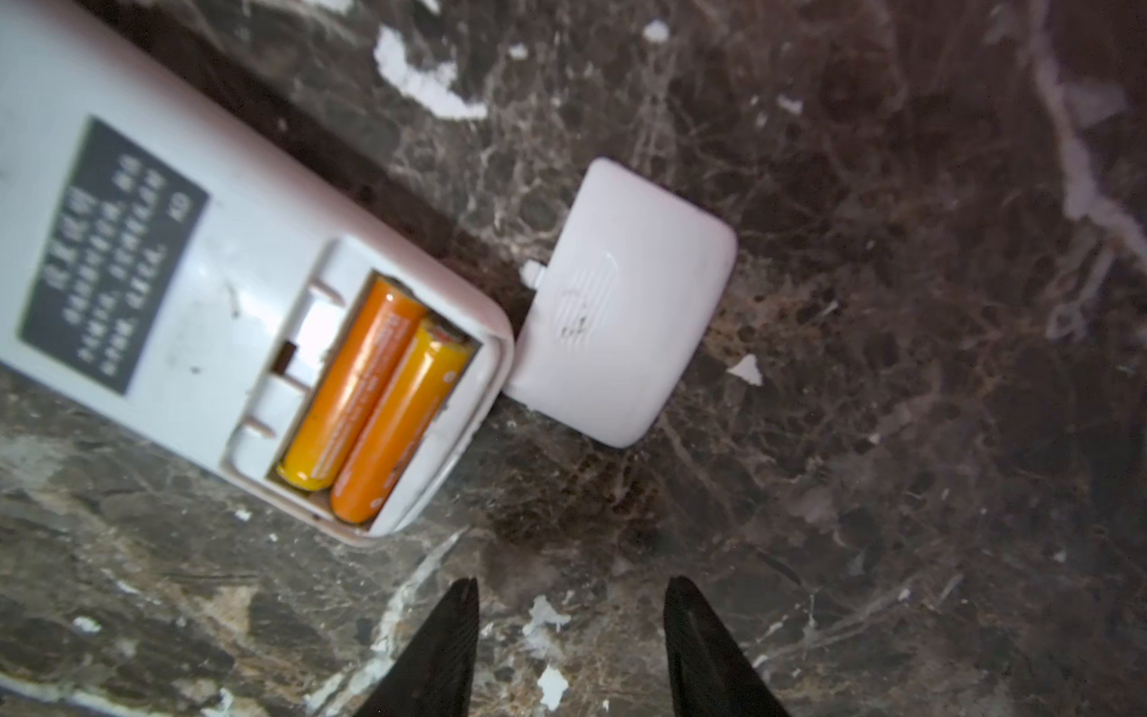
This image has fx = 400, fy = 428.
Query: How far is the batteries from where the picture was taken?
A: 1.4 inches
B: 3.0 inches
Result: B
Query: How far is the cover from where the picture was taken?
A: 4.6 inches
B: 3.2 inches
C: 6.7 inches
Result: B
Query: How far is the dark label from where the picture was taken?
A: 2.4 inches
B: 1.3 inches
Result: A
